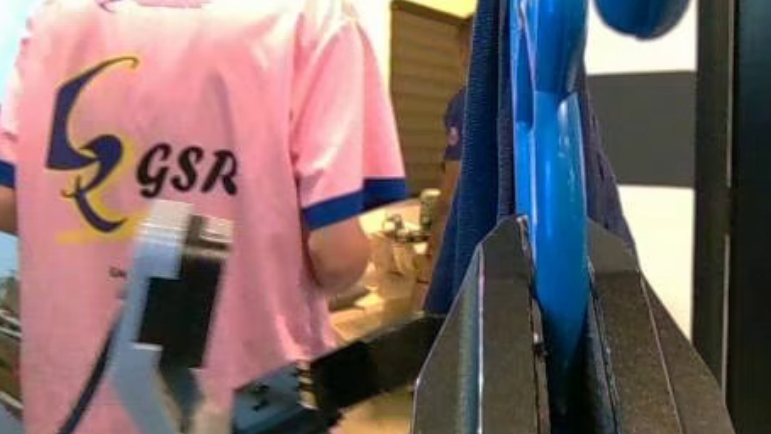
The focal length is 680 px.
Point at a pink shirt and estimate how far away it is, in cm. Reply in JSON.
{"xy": [183, 182], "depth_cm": 80.7}
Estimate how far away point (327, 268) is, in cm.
83.6
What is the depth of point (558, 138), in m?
0.082
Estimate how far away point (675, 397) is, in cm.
6.8
